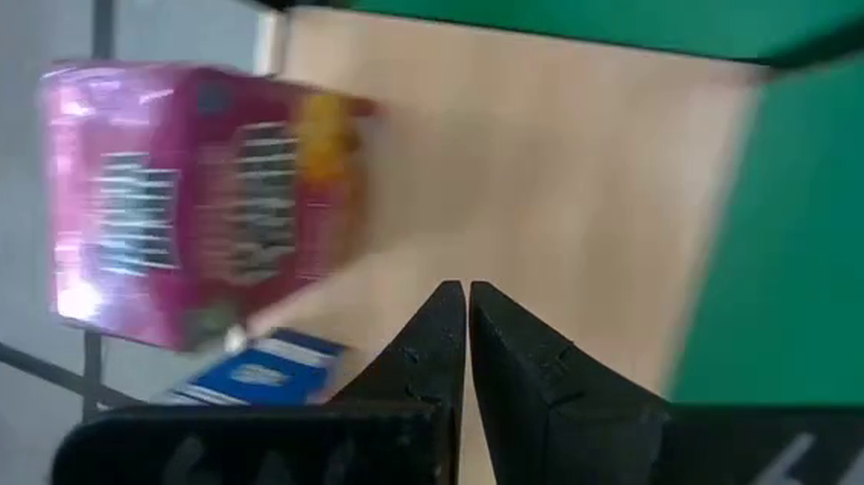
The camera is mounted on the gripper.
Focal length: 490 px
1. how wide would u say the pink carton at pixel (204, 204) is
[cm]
7.2 cm.
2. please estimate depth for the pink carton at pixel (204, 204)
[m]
0.125 m.
